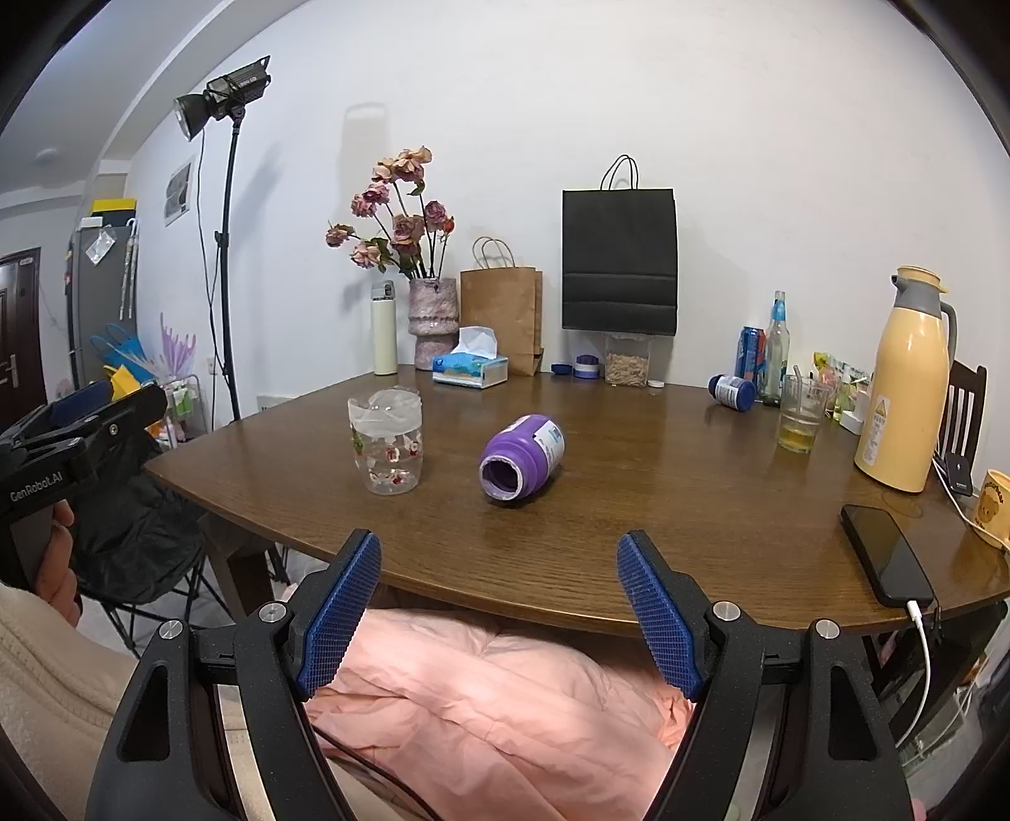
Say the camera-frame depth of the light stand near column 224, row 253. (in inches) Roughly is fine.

33 inches

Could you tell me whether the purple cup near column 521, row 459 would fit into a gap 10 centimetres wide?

Yes

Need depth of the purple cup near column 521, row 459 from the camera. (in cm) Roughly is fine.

33 centimetres

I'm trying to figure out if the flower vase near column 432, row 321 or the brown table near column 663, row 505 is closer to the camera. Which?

The brown table

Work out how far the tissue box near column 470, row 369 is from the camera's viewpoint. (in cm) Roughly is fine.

79 centimetres

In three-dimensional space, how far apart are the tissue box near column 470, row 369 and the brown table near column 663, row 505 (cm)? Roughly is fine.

53 centimetres

